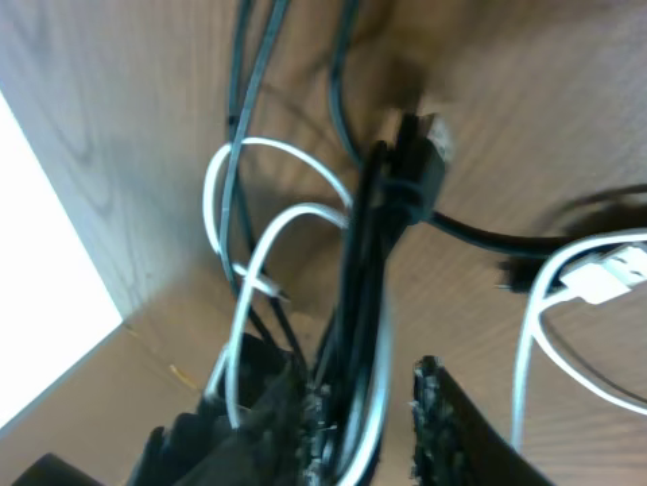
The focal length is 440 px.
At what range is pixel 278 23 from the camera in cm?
15.8

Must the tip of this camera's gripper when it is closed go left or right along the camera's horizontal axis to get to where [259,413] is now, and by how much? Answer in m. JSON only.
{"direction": "left", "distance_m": 0.017}

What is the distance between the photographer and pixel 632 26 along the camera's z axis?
3.69 inches

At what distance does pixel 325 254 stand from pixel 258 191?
0.05 meters

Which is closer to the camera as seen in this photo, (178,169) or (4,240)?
(178,169)

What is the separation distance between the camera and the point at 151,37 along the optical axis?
0.696ft

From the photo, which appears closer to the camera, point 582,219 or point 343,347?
point 343,347

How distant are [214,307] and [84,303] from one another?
0.44 meters

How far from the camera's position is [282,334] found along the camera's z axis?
364 millimetres

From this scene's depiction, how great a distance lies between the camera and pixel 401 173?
0.396 feet

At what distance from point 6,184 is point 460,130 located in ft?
1.71

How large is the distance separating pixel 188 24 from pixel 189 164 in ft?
0.32

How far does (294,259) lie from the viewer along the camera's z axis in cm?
27.3

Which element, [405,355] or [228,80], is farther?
[405,355]

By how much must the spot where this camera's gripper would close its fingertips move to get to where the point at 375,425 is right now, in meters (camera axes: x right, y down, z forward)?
(0.007, 0.012, 0.015)

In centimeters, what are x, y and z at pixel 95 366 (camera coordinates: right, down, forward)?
(-44.1, 23.9, 87.7)

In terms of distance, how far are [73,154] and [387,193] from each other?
0.38 meters

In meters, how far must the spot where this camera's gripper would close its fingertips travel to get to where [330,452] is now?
0.02

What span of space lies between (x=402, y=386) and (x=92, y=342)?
30.55 inches

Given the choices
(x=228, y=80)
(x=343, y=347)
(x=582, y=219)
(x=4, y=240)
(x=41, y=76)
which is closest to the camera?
(x=343, y=347)

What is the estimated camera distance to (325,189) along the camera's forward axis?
0.21 meters

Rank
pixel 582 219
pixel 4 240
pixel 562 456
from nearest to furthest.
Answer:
pixel 582 219 → pixel 562 456 → pixel 4 240

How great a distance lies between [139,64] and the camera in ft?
0.77

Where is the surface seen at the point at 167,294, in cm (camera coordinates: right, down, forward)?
(-18.3, 6.1, 53.2)

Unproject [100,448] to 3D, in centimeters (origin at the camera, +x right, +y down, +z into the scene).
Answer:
(-40.2, 37.2, 81.8)

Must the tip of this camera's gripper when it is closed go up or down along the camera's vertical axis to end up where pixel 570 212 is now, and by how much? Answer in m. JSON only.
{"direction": "up", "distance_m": 0.044}

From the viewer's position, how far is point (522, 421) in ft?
0.76
